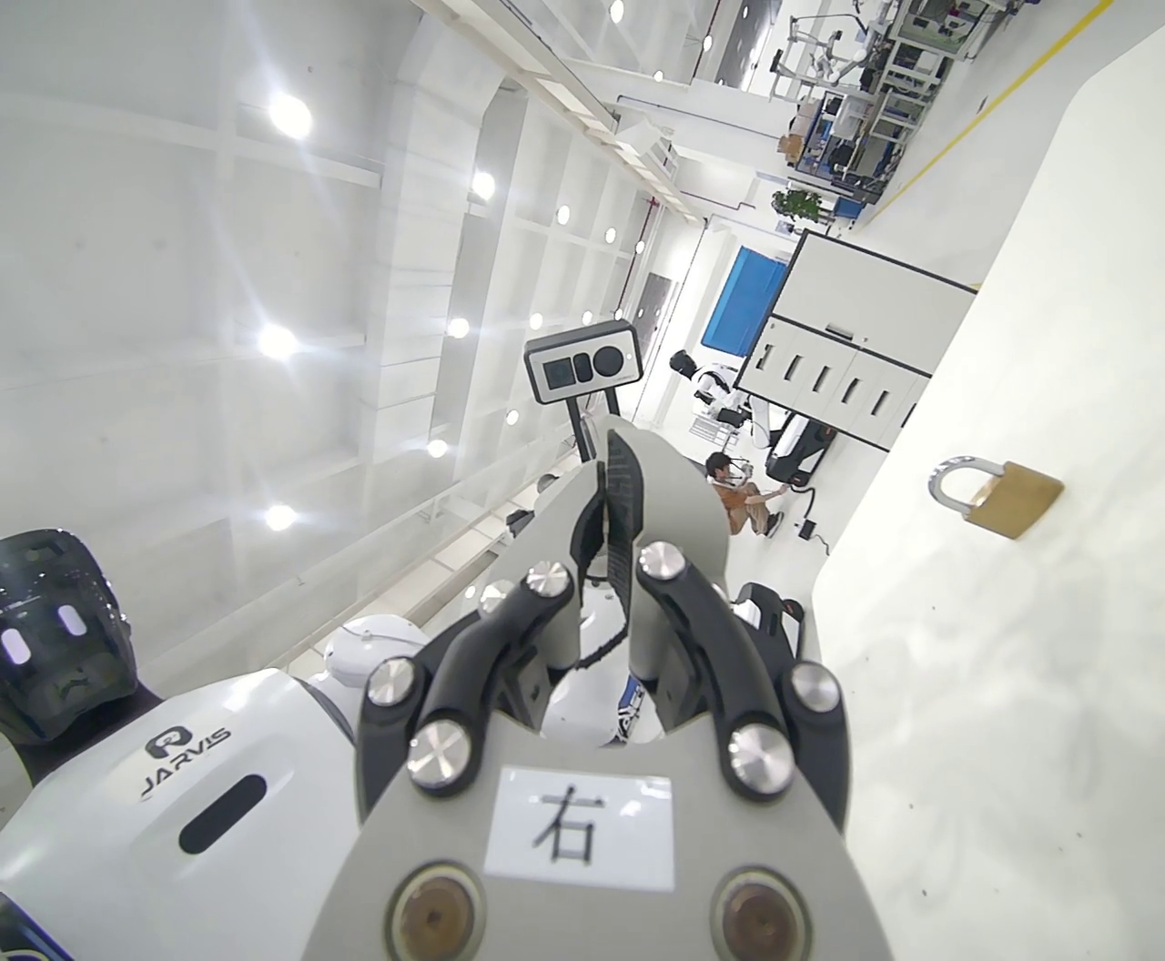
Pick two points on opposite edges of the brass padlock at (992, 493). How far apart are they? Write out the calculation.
Real size ≈ 4.3 cm
Endpoints: (980, 526), (1003, 464)
Apparent size = sqrt((1003 - 980)^2 + (526 - 464)^2) = 66 px
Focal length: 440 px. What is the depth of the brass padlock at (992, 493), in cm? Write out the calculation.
Distance from the camera = focal length * real size / apparent size = 440 * 4.3 / 66 = 28.7 cm
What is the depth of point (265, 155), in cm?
266.1
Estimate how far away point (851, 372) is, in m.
1.90
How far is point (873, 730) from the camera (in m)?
0.34
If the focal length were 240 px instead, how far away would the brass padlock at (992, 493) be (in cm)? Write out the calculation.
Distance from the camera = focal length * real size / apparent size = 240 * 4.3 / 66 = 15.6 cm
